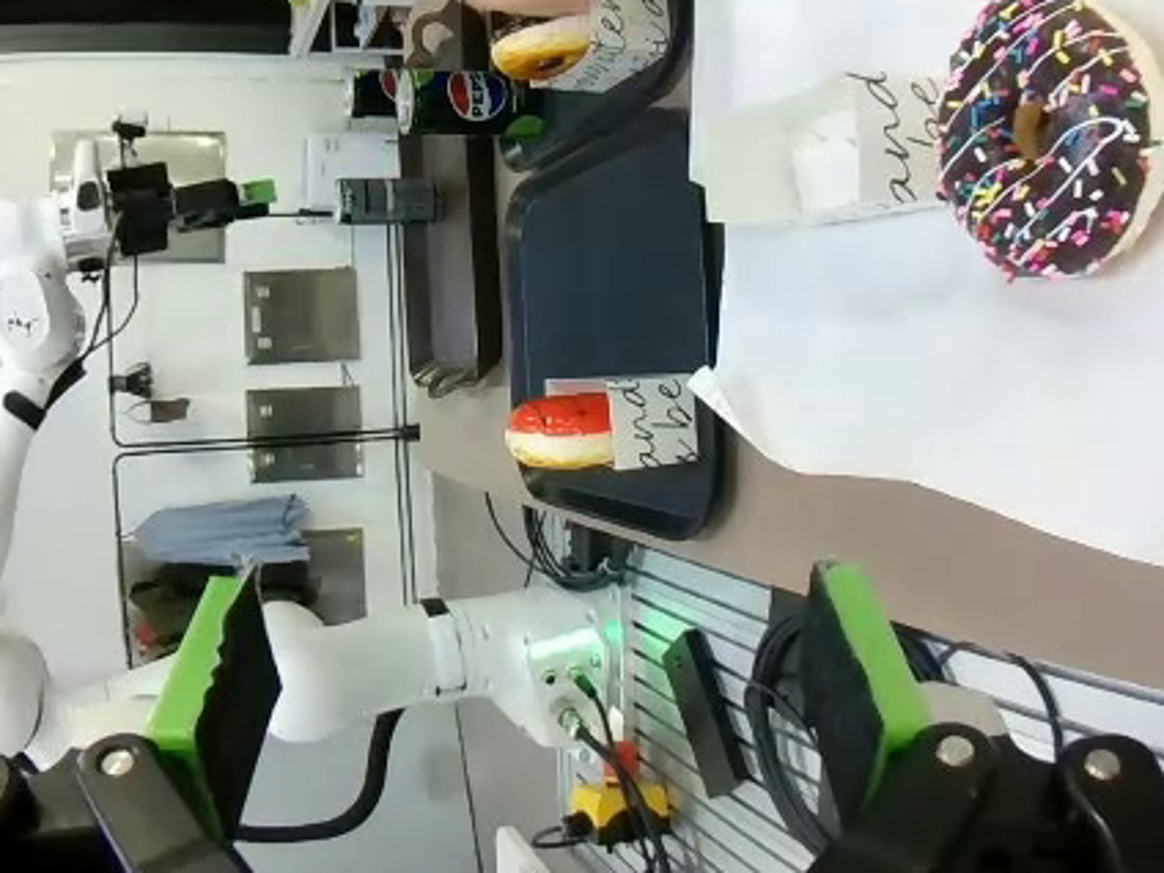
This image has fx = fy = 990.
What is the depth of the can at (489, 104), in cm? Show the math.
Actual span ≈ 11.7 cm
Edge pixels: (399, 104), (539, 104)
Span in pixels = 539 - 399 = 140 px
Distance = focal length * actual span / span in pixels = 990 * 11.7 / 140 = 82.7 cm
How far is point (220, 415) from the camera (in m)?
4.13
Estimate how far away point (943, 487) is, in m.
0.35
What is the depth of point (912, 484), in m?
0.40
